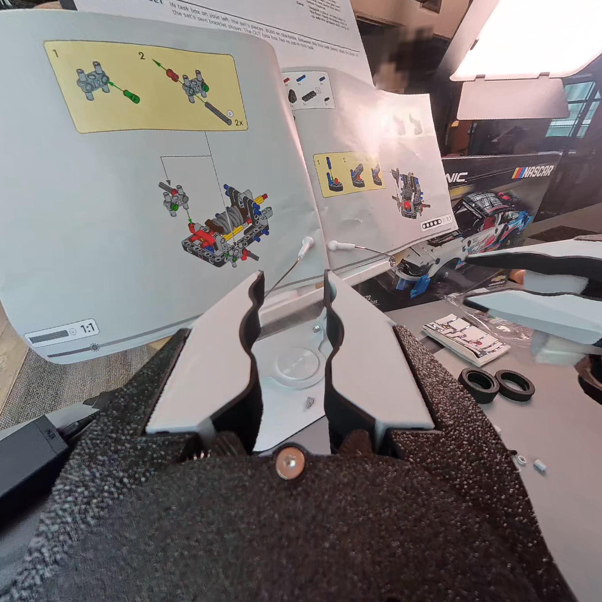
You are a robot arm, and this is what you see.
### how far is it the toy car box at pixel (488, 211) to the black power adapter at pixel (29, 456)
Roughly 70.6cm in a straight line.

### how far is it the sticker sheet at pixel (466, 342) to the white book stand at pixel (293, 368)
Roughly 28.0cm in a straight line.

### how far is it the surface at (107, 394) to the open building-instruction booklet at pixel (136, 195)
Roughly 29.5cm in a straight line.

### how far is it the surface at (536, 480) to the grey table at pixel (537, 440)
Roughly 5.0cm in a straight line.

